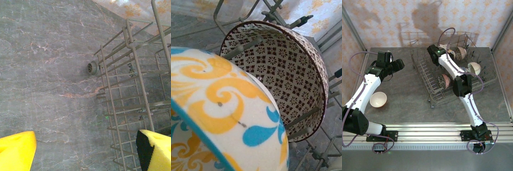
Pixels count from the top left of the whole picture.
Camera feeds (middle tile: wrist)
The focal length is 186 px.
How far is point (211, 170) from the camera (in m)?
0.137
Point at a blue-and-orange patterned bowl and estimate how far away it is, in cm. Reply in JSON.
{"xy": [218, 109], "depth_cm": 5.9}
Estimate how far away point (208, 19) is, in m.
0.293
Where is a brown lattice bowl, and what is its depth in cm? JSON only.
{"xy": [285, 81], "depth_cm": 21.0}
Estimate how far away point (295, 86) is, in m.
0.204
